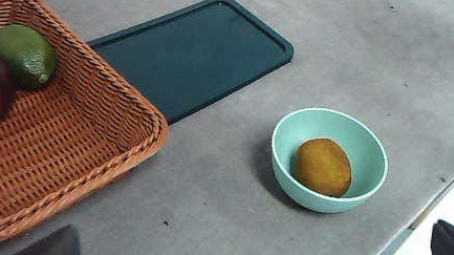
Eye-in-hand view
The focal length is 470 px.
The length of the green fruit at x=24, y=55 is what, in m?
Around 0.073 meters.
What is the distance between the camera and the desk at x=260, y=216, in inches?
Around 18.7 inches.
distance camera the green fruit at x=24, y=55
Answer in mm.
Around 483 millimeters.
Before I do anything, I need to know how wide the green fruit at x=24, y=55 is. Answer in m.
Around 0.047 meters.
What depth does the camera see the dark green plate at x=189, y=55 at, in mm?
Around 618 millimeters.
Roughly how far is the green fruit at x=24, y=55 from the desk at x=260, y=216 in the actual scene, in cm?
Around 28.8 centimeters.
